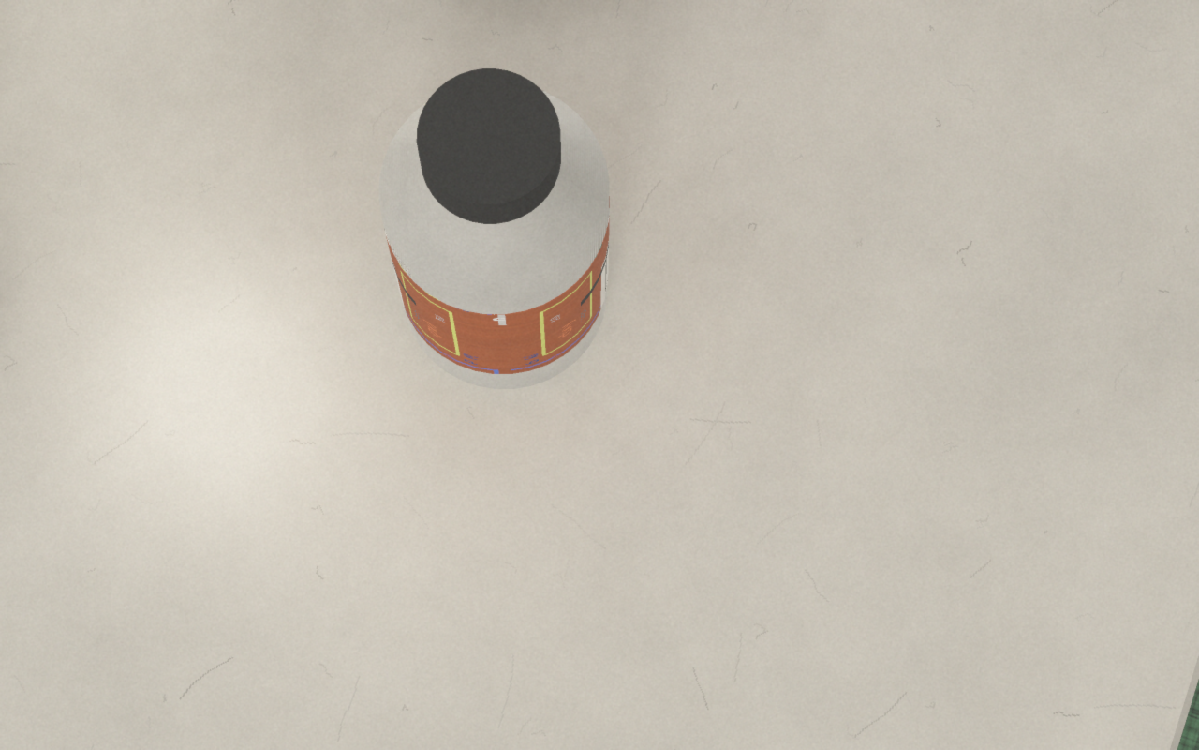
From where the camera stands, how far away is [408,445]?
2.146 feet

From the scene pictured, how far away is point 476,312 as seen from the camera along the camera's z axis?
59.3cm

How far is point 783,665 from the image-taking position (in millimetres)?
641

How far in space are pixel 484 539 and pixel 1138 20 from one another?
21.4cm

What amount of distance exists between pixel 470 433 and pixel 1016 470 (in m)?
0.134

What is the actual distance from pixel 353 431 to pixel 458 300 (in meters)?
0.081

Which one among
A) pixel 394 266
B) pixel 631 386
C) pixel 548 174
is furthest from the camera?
pixel 631 386

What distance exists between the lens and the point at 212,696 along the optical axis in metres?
0.639

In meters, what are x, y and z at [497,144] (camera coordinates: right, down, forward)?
(-0.021, -0.048, 0.554)

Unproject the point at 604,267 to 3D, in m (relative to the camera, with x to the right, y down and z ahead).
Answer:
(0.001, -0.025, 0.621)

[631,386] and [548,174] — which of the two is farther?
[631,386]

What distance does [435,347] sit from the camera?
2.104 feet

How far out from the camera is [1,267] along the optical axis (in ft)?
2.182

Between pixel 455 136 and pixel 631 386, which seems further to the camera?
pixel 631 386

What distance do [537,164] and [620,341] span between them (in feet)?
0.377

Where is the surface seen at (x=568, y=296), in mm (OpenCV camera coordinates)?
(-7, -18, 600)

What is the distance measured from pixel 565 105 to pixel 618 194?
0.081 m

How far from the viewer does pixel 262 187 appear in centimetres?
67.1

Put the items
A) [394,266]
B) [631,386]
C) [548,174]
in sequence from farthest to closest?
[631,386] > [394,266] > [548,174]

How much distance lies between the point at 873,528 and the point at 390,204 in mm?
150

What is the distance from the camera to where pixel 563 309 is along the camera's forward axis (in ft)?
1.990

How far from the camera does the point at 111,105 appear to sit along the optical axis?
67.6 centimetres

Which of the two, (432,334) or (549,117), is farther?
(432,334)
